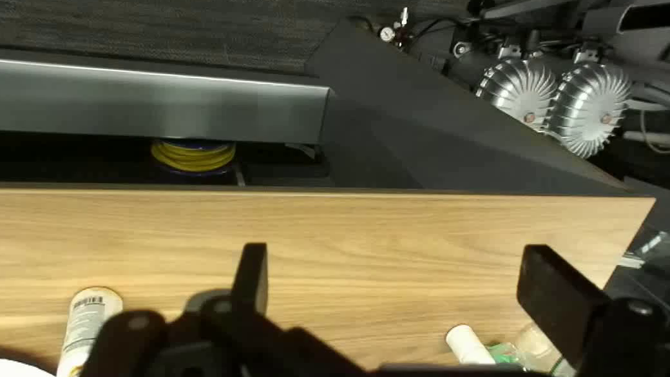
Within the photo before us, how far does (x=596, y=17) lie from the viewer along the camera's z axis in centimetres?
113.7

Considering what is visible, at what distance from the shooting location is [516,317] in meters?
0.592

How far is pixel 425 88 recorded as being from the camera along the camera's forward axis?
0.979 metres

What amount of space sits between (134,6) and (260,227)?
107.2 cm

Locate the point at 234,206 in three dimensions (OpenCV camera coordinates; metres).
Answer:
(-0.085, 0.015, 0.391)

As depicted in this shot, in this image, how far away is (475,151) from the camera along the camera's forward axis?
0.783m

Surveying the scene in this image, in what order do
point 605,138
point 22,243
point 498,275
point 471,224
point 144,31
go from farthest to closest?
point 144,31, point 605,138, point 498,275, point 471,224, point 22,243

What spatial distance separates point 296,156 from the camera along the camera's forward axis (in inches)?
53.14

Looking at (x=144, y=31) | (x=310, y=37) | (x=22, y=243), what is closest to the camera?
(x=22, y=243)

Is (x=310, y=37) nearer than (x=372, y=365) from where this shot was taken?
No

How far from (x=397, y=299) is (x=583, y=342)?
38.9cm

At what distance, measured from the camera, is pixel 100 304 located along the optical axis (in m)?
0.373

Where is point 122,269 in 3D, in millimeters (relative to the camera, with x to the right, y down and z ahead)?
(-179, 69, 388)

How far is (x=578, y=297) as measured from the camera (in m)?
0.130

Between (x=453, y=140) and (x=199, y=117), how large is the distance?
70.6cm

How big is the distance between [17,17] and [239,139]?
2.072ft

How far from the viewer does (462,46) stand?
1200 millimetres

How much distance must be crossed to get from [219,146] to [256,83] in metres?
0.197

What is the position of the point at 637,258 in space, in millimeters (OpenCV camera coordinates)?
(1260, 295, 2056)

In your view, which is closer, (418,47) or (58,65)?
(58,65)

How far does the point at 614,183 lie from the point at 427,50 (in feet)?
2.744

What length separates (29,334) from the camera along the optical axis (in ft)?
1.280

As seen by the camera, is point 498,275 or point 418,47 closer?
point 498,275
